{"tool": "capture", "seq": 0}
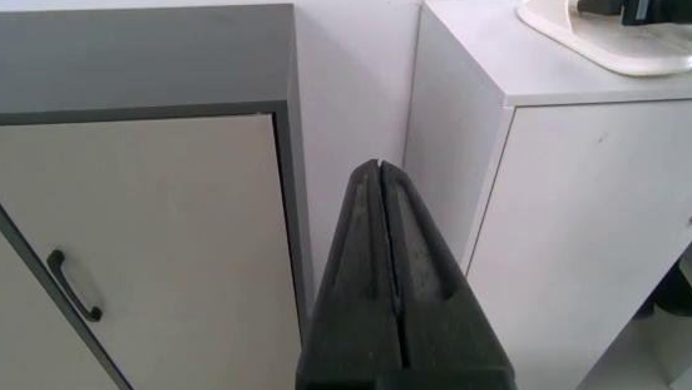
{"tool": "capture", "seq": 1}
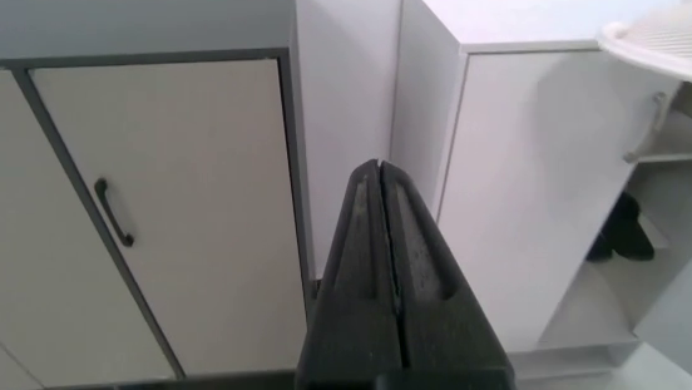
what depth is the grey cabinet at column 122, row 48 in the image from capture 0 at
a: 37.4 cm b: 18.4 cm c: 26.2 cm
a: 37.4 cm
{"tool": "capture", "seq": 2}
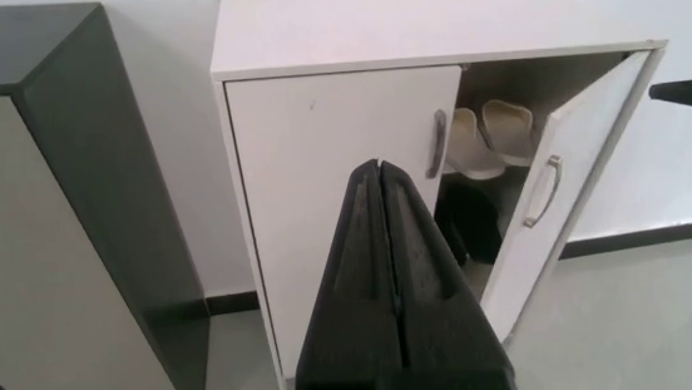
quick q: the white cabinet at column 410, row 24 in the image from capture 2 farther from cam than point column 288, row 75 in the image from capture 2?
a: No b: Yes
b: Yes
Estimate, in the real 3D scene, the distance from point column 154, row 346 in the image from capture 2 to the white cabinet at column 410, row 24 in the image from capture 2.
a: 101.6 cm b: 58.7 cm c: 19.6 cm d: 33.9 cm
b: 58.7 cm
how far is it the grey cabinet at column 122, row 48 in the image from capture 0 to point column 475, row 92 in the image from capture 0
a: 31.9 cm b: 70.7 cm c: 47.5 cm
a: 31.9 cm
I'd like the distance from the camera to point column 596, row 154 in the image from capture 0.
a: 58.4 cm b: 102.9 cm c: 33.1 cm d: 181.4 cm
c: 33.1 cm
